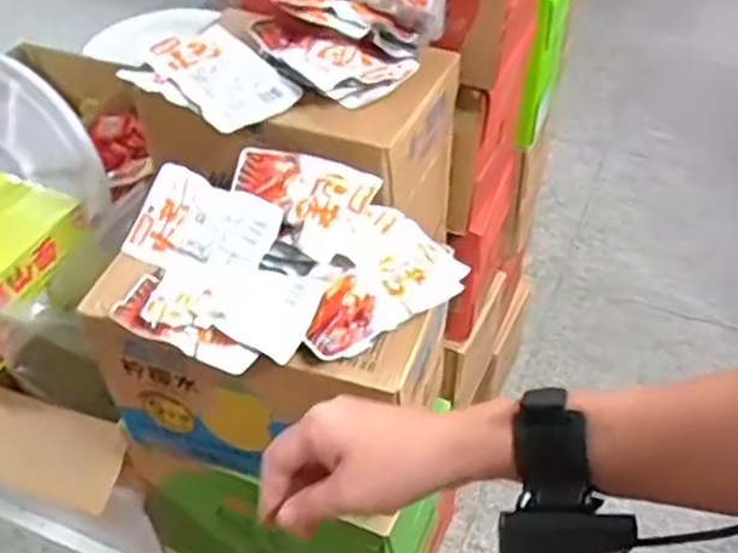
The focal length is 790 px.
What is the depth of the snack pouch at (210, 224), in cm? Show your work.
Edge pixels: (144, 199), (270, 250)
Physical span ≈ 12.8 cm
Span in pixels = √((270 − 144)² + (250 − 199)²) = 136 px
Depth = focal length × physical span ÷ span in pixels = 790 × 12.8 ÷ 136 = 74.4 cm
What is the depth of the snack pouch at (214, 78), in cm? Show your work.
Edge pixels: (169, 40), (268, 120)
Physical span ≈ 12.8 cm
Span in pixels = √((268 − 169)² + (120 − 40)²) = 127 px
Depth = focal length × physical span ÷ span in pixels = 790 × 12.8 ÷ 127 = 79.6 cm
